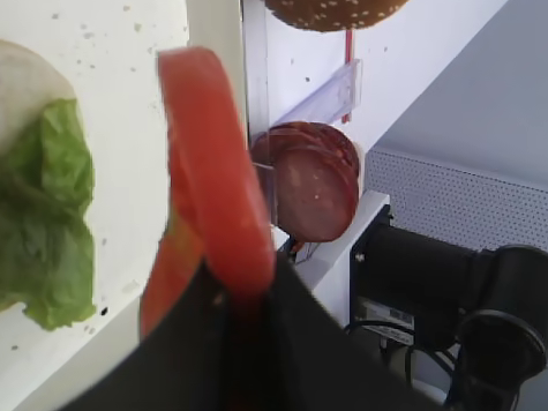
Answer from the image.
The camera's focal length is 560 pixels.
How far off is the surface at (76, 132) from whoever took this picture?
A: 0.369 metres
B: 0.179 metres
C: 0.764 metres
Answer:
B
What distance is the surface at (381, 103) from the camera at?
A: 0.517 metres
B: 0.310 metres
Answer:
A
i need the depth for the surface at (543, 126)
A: 0.771 metres
B: 3.339 metres
C: 6.950 metres
D: 1.604 metres
Answer:
D
Which one is more in the foreground, the surface at (538, 358) or the surface at (122, 137)?
A: the surface at (122, 137)
B: the surface at (538, 358)
Answer:
A
Work out how far the surface at (249, 27) is from the camera's viewpoint.
A: 0.249 metres
B: 0.504 metres
Answer:
A
What is the distance between the surface at (543, 126) and the surface at (76, 132), measured point to point?
A: 0.385 metres
B: 3.414 metres
C: 1.650 metres
D: 0.797 metres
Answer:
C
Depth to the surface at (463, 289), please.
A: 0.932 metres
B: 0.461 metres
Answer:
B
How long would a straight line from the surface at (381, 103) to the surface at (463, 289) be?
A: 0.112 metres
B: 0.175 metres
C: 0.274 metres
D: 0.071 metres
Answer:
B
